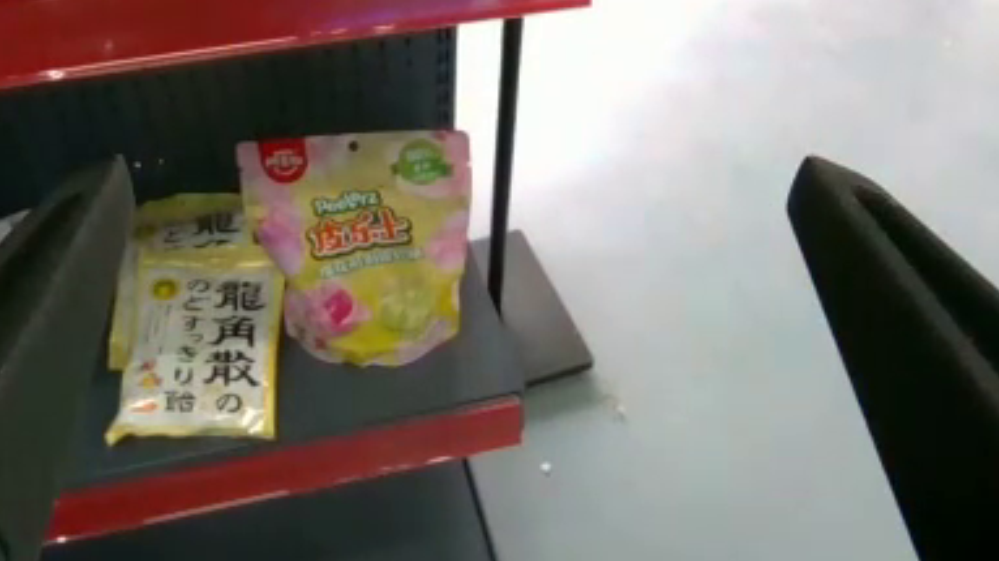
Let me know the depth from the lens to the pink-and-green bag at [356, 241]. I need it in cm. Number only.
66.8
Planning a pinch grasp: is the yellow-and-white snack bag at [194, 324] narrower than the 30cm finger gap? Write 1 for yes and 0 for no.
1
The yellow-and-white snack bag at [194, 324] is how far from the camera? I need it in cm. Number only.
73.5
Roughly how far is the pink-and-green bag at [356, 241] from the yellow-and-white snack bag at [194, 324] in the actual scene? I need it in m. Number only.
0.173
